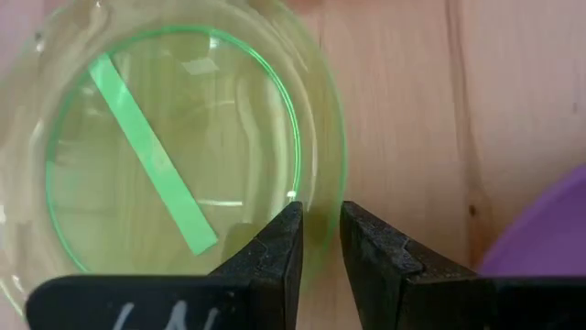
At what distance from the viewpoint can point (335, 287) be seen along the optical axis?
0.358 ft

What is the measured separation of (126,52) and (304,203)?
0.109 m

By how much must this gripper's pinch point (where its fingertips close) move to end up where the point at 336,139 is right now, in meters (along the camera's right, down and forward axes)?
(0.006, -0.030, 0.006)

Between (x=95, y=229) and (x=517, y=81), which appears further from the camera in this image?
(x=95, y=229)

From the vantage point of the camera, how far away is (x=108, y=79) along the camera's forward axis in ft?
0.453

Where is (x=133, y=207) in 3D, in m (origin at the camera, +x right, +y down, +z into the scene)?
(-0.071, 0.017, 0.129)

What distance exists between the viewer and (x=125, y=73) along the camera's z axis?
137 millimetres

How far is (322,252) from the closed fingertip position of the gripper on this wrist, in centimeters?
1.3

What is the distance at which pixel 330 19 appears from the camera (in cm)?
12.1

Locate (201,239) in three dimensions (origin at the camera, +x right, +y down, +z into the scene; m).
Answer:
(-0.038, 0.030, 0.122)

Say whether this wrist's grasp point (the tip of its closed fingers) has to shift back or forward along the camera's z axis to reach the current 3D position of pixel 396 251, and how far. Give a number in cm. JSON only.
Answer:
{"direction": "back", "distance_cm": 4.2}

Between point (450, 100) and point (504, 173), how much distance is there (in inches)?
1.26

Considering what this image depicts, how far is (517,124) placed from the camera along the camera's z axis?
0.104 metres

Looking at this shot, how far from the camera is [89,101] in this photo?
0.139 meters

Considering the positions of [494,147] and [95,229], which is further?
[95,229]

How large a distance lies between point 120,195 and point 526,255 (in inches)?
6.20

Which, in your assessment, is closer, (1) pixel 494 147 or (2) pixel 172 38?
(1) pixel 494 147

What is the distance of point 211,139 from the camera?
4.96 inches

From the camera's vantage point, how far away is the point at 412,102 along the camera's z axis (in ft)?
0.366

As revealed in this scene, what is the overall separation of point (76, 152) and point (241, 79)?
0.282ft

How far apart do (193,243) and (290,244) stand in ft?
0.216

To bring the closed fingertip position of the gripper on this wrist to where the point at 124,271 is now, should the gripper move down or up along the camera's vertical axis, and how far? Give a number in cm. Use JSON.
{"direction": "down", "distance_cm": 2.6}

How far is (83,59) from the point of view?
0.141m

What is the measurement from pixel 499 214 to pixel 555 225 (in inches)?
0.60

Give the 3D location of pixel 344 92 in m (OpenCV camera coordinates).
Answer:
(0.019, -0.030, 0.117)
